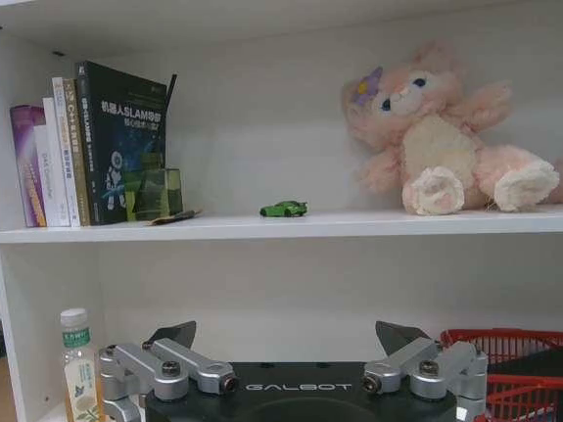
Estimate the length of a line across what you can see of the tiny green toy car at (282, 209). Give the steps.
True size ~ 7.7 cm
Edge pixels: (260, 209), (306, 209)
Size in pixels = 306 - 260 = 46 px
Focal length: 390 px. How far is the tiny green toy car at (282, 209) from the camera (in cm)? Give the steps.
Distance = focal length * true size / size in pixels = 390 * 7.7 / 46 = 65.3 cm
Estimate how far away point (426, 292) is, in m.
0.723
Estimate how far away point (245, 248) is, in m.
0.785
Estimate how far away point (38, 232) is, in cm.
60.4
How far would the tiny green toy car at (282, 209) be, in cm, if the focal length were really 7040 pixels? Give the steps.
Distance = focal length * true size / size in pixels = 7040 * 7.7 / 46 = 1178.4 cm
